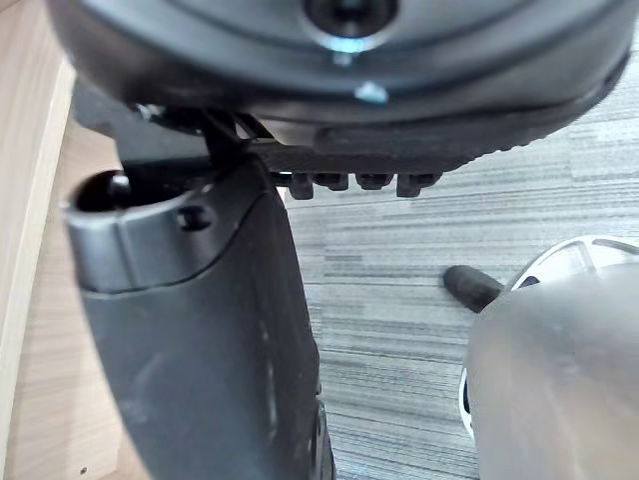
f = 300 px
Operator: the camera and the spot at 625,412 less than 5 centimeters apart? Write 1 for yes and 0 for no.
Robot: 0
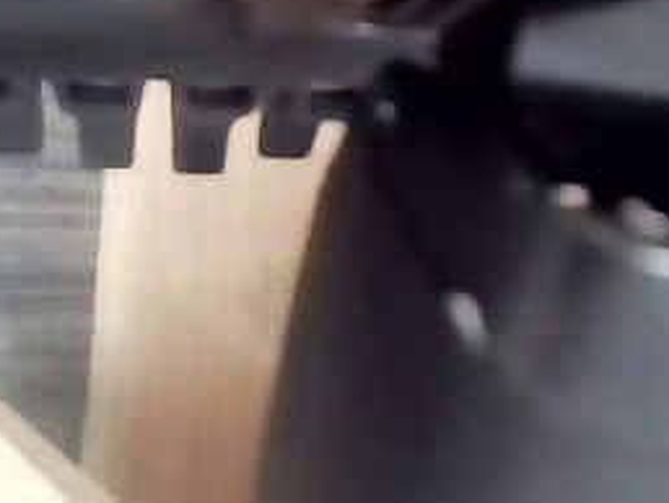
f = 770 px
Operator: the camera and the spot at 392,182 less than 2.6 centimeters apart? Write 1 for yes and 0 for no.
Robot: 0
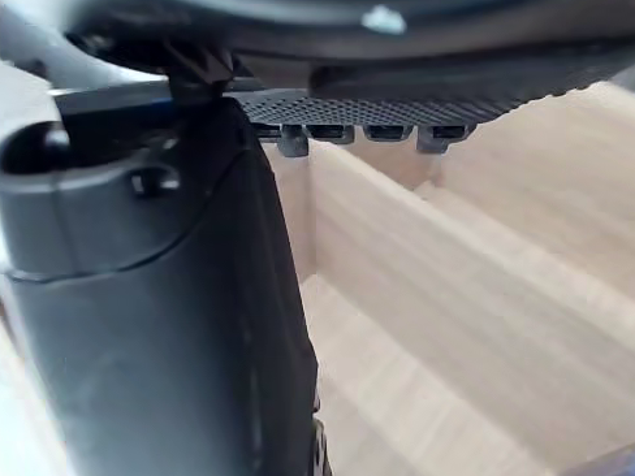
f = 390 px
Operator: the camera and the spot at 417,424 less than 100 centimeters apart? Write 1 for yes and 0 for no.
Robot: 1
